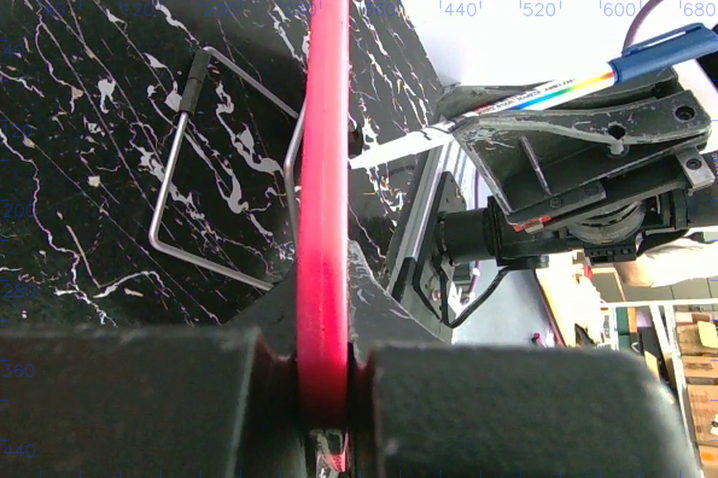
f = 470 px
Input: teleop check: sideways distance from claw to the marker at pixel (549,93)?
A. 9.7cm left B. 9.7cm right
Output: B.
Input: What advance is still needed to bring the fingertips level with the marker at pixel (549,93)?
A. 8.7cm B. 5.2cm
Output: A.
